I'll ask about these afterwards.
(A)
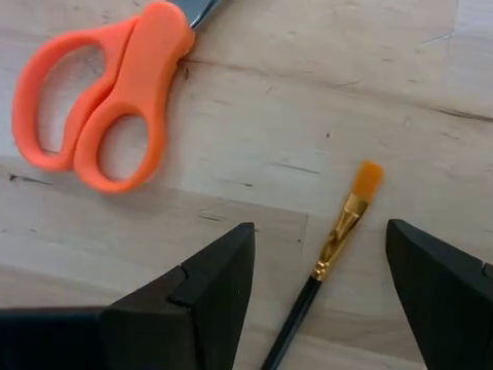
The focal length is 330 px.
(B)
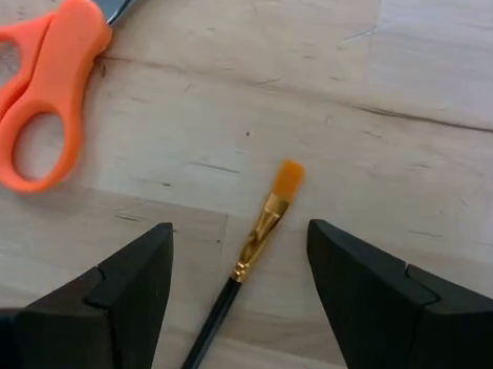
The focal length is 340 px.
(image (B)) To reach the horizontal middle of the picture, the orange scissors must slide right.
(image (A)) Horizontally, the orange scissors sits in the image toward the left.
